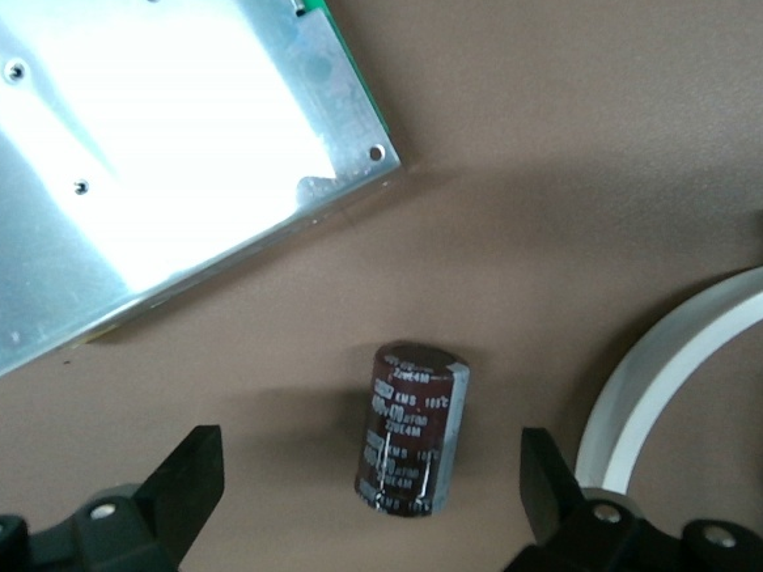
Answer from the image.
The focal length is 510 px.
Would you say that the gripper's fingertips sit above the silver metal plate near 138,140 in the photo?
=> No.
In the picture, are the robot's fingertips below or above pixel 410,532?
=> Above.
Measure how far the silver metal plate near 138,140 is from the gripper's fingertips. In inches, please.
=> 4.6 inches.
